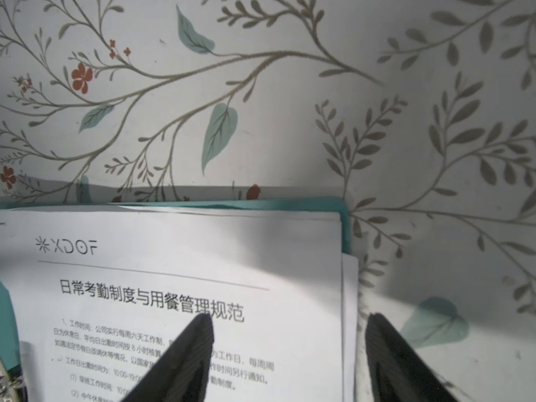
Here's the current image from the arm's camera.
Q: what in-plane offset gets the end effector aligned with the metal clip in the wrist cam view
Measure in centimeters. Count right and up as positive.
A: (-17.6, -9.9)
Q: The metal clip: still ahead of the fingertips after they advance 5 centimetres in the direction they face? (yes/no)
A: no
